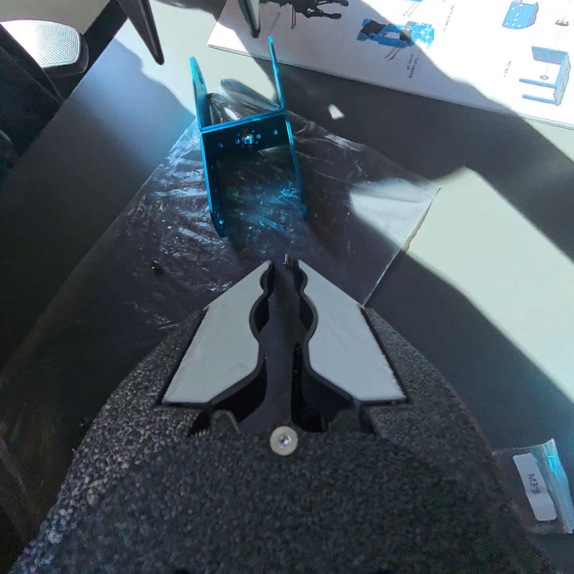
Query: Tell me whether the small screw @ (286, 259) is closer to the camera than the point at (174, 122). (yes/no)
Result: yes
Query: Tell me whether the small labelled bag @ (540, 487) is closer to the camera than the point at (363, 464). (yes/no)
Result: no
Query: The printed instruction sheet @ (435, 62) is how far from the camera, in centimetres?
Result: about 17.0 cm
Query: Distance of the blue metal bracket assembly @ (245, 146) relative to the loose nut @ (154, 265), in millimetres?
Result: about 103 mm
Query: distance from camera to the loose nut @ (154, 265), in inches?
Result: about 6.5 in
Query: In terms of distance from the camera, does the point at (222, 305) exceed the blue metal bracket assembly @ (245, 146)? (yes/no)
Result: no
